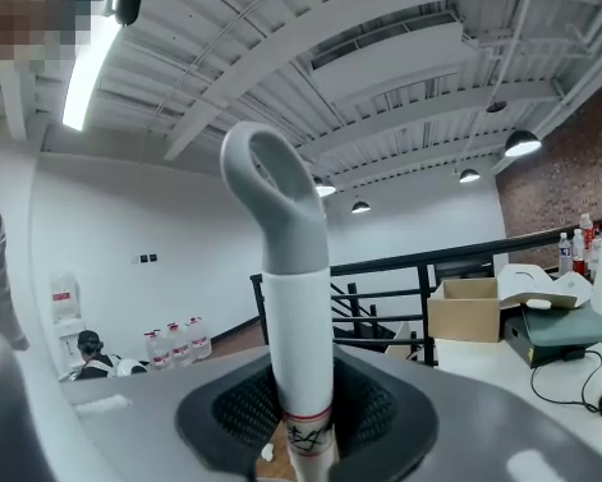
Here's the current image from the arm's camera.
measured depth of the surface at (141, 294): 1.90 meters
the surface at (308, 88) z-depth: 1.97 meters
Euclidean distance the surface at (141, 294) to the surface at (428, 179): 6.70 meters
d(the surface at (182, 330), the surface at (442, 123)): 5.27 meters
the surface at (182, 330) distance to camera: 2.06 meters
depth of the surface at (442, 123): 2.73 meters
